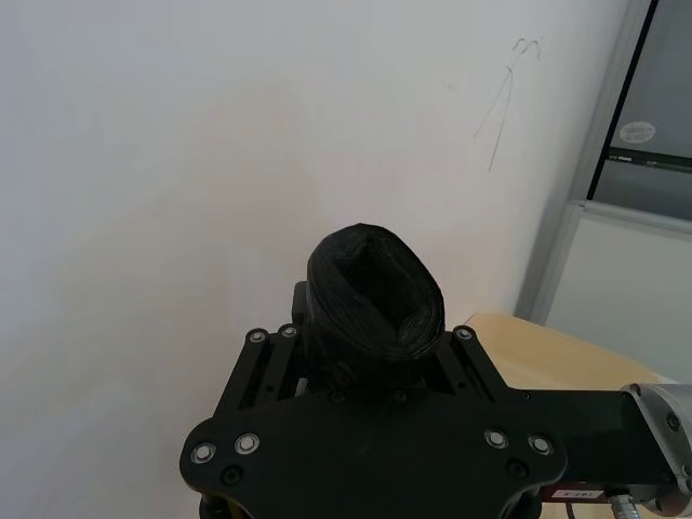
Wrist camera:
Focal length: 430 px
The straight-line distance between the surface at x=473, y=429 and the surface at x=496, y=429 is 0.7 cm.
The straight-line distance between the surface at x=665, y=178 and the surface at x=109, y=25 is 114.1 cm.
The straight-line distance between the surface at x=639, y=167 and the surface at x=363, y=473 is 112.0 cm.
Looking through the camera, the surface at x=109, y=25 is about 13.2 cm away.
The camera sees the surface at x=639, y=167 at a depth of 96.6 cm.
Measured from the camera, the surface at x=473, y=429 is 12.1 cm away.
